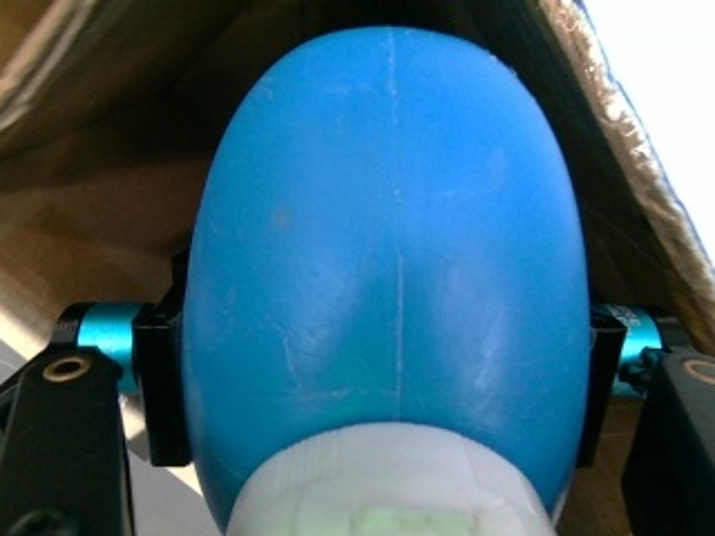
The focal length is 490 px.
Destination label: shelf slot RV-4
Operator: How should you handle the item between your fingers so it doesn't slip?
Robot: Squeeze it firmly but gently from both sides, since its surface is smooth and rounded.
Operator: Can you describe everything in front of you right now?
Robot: A smooth, rounded blue object with a whitish part at the bottom of the view fills most of what I see, with black gripper fingers and teal metal parts on either side of it. Behind it is brown cardboard that looks like the inside of an open box, with a bright white area at the upper right.
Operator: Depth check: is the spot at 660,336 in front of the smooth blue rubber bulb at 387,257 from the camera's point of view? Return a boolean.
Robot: false
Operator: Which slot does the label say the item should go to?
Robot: It should go to shelf slot RV-4.
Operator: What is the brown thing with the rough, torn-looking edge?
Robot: A cardboard box
